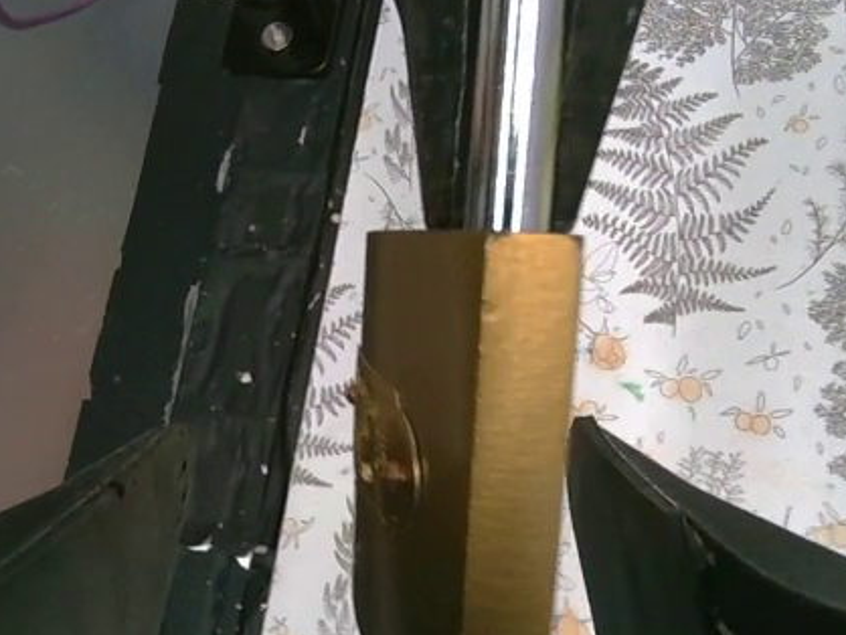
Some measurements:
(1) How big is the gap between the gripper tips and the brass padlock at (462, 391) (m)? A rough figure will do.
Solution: Estimated at 0.08 m.
